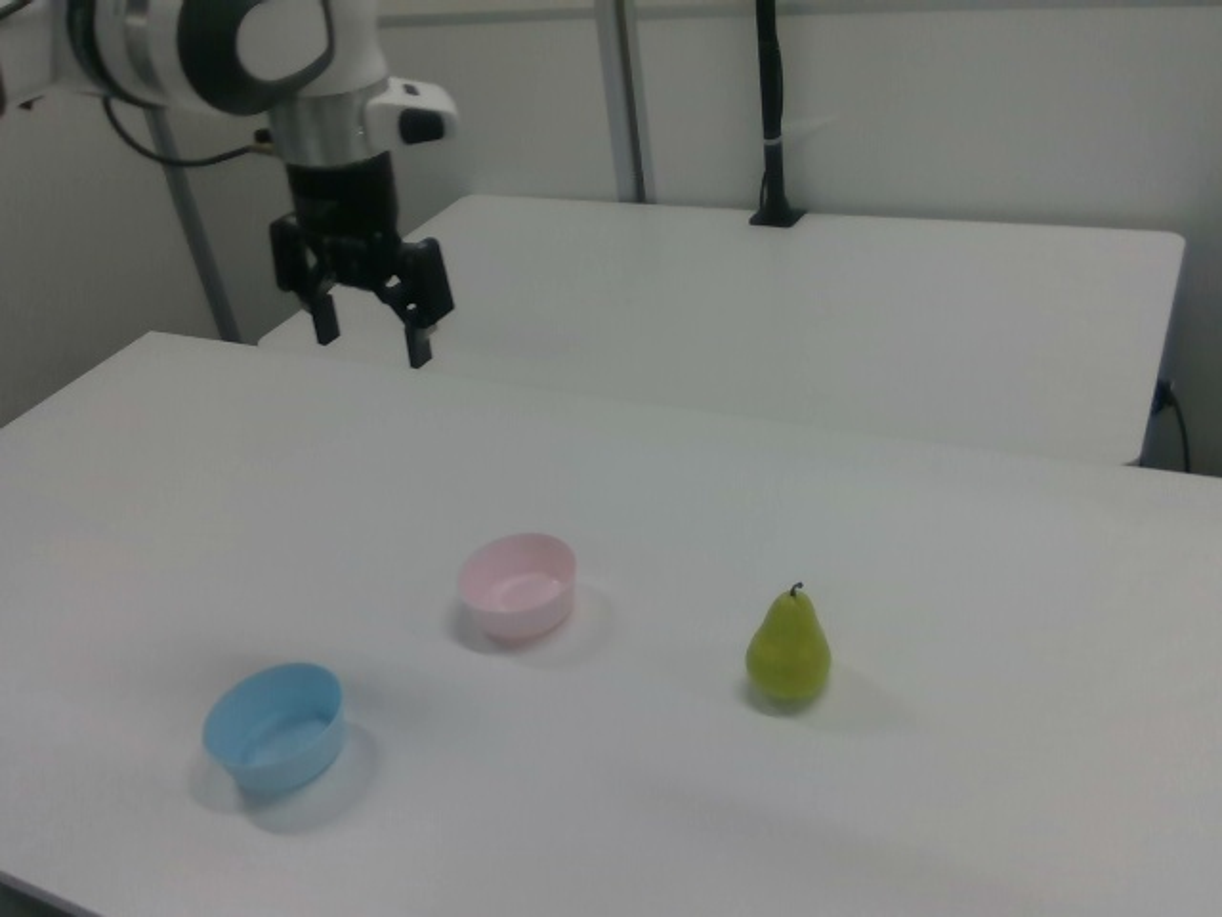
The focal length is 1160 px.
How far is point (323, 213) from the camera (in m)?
0.826
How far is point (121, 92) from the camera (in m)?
0.729
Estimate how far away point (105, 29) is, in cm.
69.3
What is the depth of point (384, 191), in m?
0.840
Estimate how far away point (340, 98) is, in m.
0.777
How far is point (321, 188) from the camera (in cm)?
81.5
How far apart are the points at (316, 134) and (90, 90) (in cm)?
14.1
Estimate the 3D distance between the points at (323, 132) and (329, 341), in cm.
20.7
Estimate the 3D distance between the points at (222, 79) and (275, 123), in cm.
10.9
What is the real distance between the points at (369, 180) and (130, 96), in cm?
16.4
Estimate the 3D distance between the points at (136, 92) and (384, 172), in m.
0.177
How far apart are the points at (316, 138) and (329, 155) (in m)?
0.014
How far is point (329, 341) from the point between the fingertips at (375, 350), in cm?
4.4
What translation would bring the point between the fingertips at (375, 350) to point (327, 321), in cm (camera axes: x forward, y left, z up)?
0.6, 4.0, 2.4
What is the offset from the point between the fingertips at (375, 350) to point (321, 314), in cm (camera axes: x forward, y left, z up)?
-0.2, 4.3, 2.9
